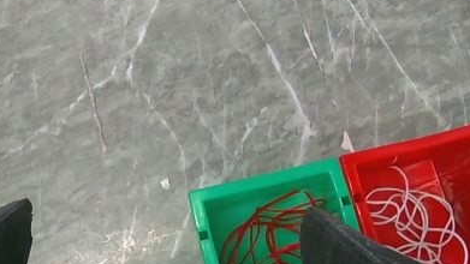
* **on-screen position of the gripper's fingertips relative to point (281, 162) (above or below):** below
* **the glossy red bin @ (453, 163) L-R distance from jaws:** right: 24 cm
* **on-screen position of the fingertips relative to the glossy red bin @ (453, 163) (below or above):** below
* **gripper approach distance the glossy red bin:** 18 cm
